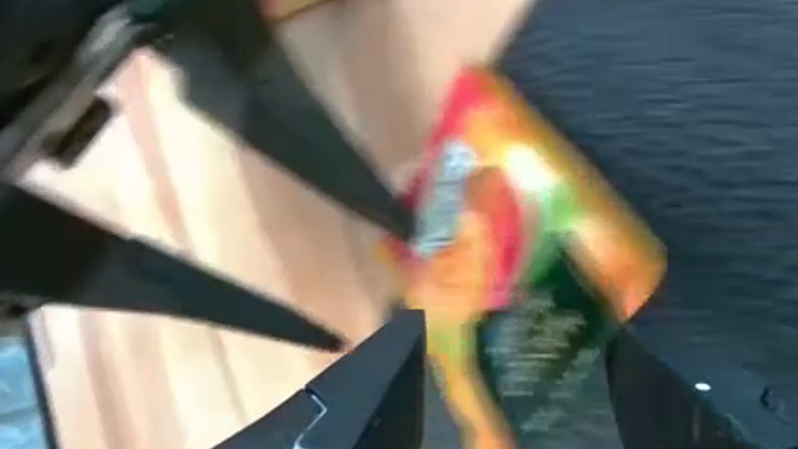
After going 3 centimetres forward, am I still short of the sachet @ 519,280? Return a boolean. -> False
